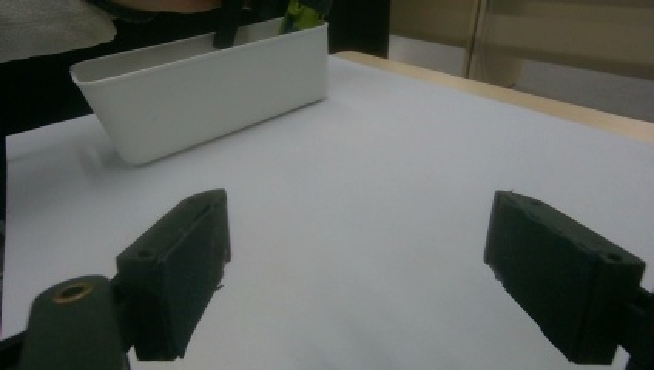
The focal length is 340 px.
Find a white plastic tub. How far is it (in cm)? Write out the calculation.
Location: (207, 85)
Endpoints: (97, 115), (326, 64)
Apparent size = sqrt((326 - 97)^2 + (115 - 64)^2) = 235 px
Real size ≈ 25.6 cm
Distance from the camera = focal length * real size / apparent size = 340 * 25.6 / 235 = 37.0 cm
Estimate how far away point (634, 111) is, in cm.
173.2
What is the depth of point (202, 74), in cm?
34.2
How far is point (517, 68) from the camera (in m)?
2.060
